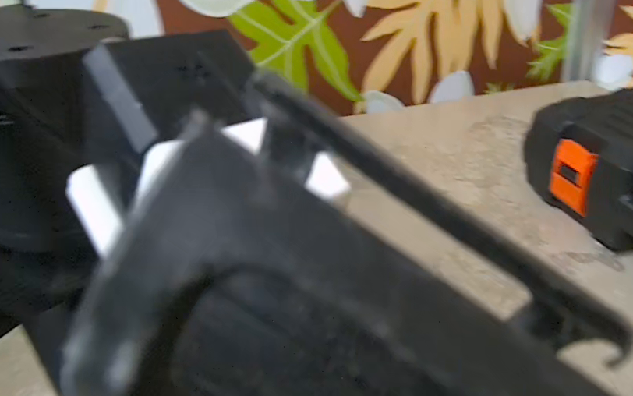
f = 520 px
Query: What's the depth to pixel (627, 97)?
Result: 43.6 cm, roughly.
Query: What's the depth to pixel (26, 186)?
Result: 16.9 cm, roughly.
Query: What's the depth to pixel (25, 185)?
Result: 16.9 cm, roughly.
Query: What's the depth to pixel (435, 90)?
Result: 73.8 cm, roughly.
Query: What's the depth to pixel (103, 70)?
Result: 9.8 cm, roughly.
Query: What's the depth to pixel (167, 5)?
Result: 62.0 cm, roughly.
